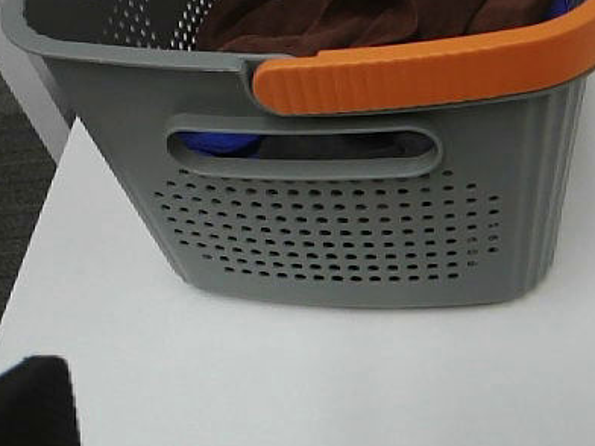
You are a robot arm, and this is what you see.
L/R of the grey basket at (445, 226) w.r.t. gripper	Right.
the grey basket at (445, 226) forward distance from tips along the tool axis	232 millimetres.
